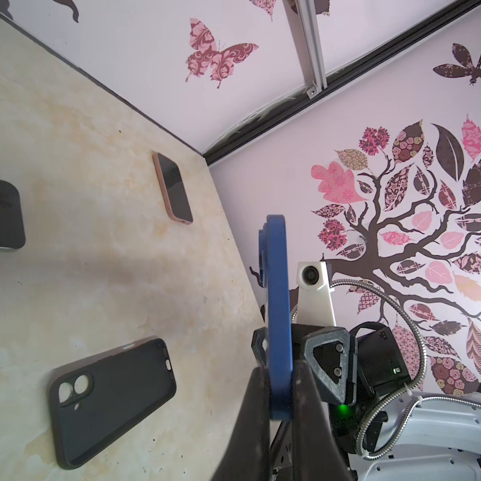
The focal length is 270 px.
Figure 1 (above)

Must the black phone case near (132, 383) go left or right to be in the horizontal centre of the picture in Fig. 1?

right

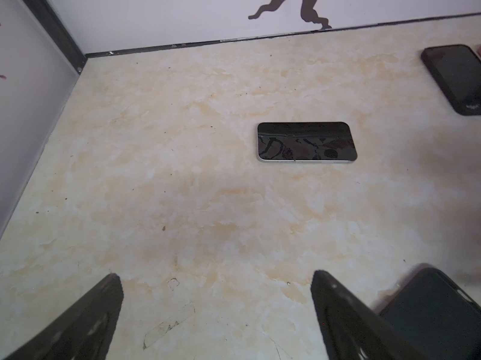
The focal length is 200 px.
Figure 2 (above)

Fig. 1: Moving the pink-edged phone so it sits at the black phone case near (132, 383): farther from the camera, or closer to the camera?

closer

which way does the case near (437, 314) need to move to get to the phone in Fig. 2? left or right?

left

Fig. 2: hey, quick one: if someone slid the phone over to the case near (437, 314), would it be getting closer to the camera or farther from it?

closer

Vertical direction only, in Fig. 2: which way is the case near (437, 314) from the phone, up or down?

down

